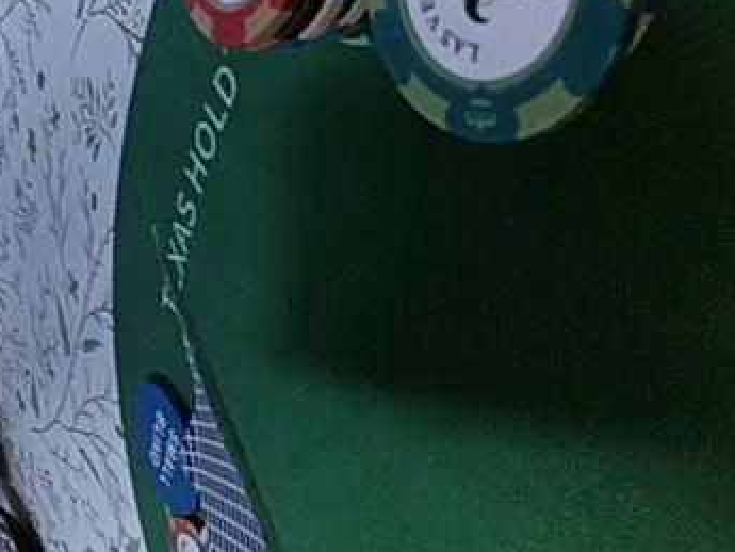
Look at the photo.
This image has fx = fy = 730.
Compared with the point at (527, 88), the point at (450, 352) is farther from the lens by 54 mm.
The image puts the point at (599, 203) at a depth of 102 mm.
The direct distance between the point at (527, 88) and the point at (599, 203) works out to 32 mm.
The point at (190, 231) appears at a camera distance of 201 mm.
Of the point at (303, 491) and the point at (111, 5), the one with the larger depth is the point at (111, 5).
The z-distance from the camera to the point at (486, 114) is 81 mm.
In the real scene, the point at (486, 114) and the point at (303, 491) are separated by 124 mm, point to point.
